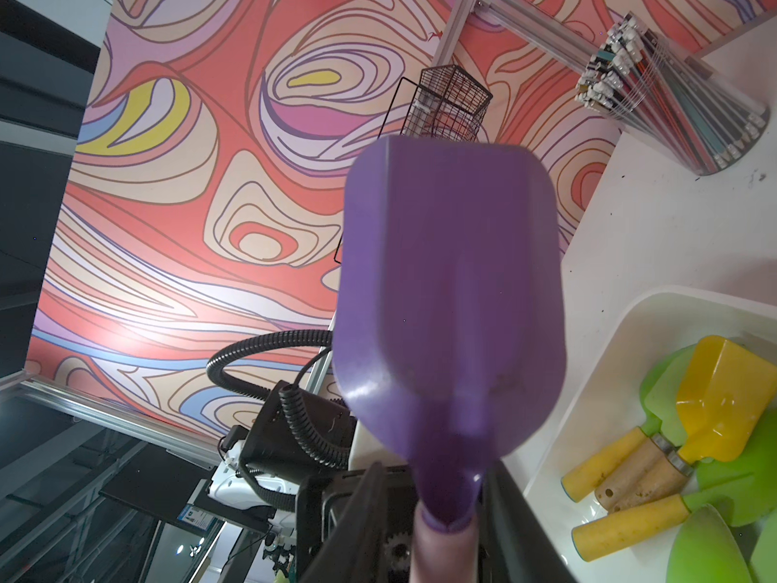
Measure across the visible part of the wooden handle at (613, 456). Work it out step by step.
Physical span ≈ 9.9 cm
Endpoints: (566, 492), (644, 434)
Apparent span = sqrt((644 - 566)^2 + (492 - 434)^2) = 97 px
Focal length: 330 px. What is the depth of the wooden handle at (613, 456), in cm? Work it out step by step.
Depth = focal length * physical span / apparent span = 330 * 9.9 / 97 = 33.7 cm
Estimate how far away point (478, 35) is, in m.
0.64
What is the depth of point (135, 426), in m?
0.69
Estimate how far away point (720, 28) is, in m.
0.48
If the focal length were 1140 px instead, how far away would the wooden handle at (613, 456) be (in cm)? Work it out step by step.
Depth = focal length * physical span / apparent span = 1140 * 9.9 / 97 = 116.4 cm
